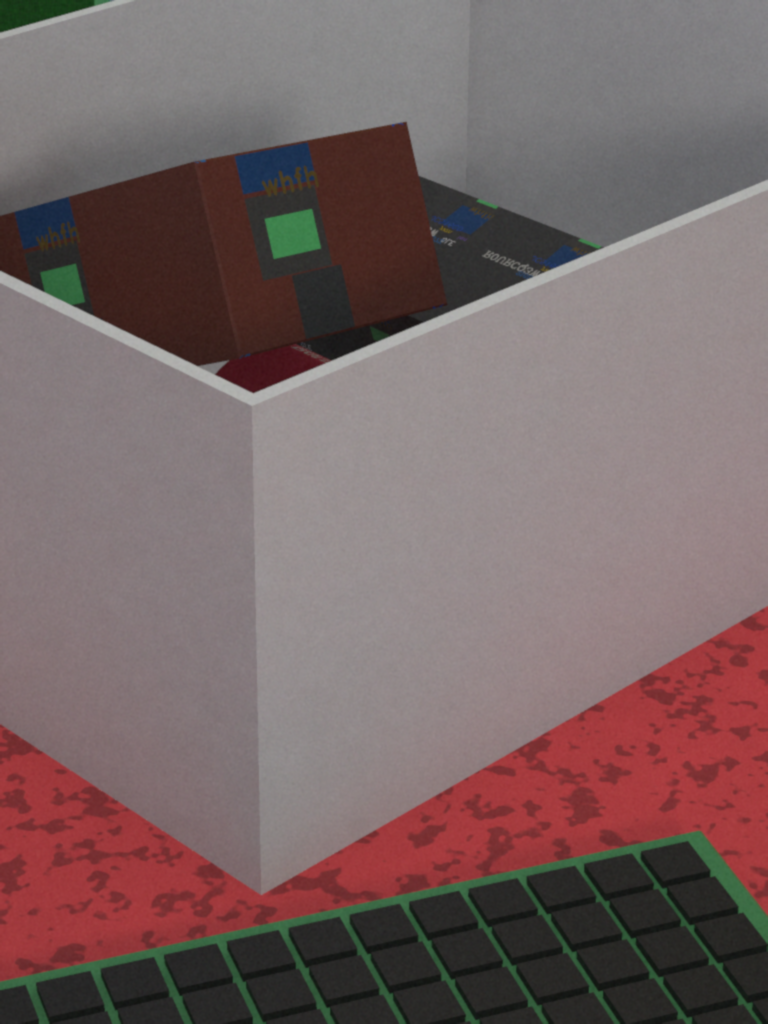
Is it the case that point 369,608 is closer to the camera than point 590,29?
Yes
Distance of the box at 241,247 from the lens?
34.7 inches
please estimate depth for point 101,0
48.6 inches
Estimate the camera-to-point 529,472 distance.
33.6 inches
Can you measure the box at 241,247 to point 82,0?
99.5 inches
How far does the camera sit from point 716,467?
36.6 inches
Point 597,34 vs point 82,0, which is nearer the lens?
Point 597,34
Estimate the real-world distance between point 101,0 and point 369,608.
19.9 inches
